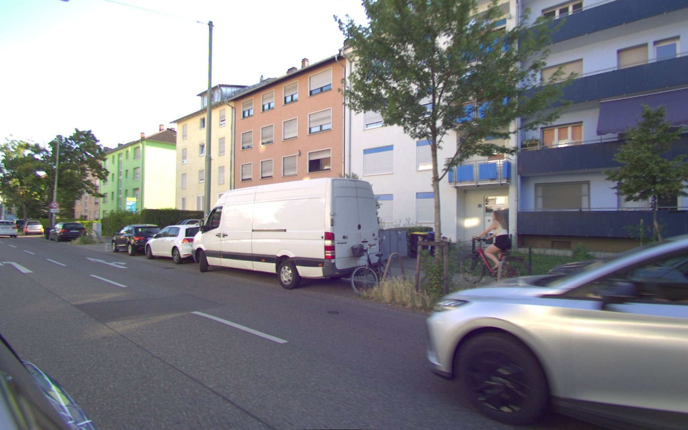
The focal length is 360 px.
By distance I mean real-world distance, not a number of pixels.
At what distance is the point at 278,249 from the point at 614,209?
44.3ft

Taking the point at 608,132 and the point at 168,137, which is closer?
the point at 608,132

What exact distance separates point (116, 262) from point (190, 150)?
85.1 ft

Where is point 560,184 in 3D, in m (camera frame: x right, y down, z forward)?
(10.13, -1.32, 16.32)

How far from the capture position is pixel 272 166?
95.3 ft

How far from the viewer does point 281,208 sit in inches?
353

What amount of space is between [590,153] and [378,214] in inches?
438

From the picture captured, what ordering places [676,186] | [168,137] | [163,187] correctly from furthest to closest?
[168,137] → [163,187] → [676,186]

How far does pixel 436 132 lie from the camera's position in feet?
23.5

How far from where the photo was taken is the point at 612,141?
49.4 ft

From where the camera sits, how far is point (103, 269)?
12.5 metres

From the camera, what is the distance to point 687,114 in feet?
40.3

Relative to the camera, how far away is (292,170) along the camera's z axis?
27251mm

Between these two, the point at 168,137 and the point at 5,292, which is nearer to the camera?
the point at 5,292

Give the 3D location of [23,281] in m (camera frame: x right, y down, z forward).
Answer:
(-8.06, 1.67, 9.13)

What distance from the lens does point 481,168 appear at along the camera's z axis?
1878 centimetres

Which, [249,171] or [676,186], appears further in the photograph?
[249,171]

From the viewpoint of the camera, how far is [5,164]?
38.5 m

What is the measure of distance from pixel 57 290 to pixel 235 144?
25819 millimetres

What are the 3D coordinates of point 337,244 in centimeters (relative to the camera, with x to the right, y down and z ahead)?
(-4, 66, 782)

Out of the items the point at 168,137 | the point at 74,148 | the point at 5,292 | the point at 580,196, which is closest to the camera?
the point at 5,292

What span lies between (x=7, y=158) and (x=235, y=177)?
29442mm

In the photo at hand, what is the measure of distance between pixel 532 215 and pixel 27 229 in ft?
155
